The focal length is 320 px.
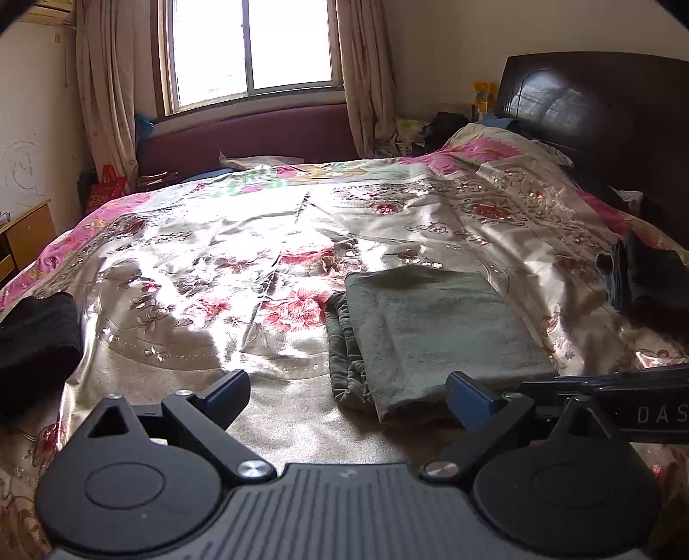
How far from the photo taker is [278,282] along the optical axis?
476 mm

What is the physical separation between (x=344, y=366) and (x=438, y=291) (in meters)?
0.146

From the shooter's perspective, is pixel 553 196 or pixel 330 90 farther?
pixel 330 90

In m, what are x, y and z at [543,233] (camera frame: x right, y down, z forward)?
(0.430, -0.141, 0.592)

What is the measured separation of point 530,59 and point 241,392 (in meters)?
1.713

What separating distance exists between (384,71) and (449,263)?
2101 millimetres

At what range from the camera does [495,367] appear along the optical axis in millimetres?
255

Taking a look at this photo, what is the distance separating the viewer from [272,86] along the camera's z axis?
2.111 meters

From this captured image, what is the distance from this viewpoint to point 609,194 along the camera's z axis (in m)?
0.664

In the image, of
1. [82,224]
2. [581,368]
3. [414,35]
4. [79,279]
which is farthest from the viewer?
[414,35]

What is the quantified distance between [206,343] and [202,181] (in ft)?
3.710

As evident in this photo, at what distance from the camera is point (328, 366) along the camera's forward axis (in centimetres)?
32.3

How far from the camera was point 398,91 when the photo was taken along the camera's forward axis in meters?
2.040

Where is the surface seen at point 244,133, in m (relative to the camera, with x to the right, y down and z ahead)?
(-0.741, -1.196, 2.025)

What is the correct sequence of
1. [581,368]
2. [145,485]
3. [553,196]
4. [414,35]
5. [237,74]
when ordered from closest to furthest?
1. [145,485]
2. [581,368]
3. [553,196]
4. [414,35]
5. [237,74]

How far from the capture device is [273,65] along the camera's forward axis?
201.9 cm

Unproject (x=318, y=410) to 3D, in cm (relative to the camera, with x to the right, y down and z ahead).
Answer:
(-2.5, 10.2, 27.6)

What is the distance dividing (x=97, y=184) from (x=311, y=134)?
1.764 metres

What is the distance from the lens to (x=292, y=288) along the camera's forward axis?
0.461 meters

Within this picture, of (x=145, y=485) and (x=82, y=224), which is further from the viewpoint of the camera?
(x=82, y=224)

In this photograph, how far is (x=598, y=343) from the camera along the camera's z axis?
0.310 meters

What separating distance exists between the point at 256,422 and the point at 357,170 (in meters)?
1.034

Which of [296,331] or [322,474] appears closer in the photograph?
[322,474]
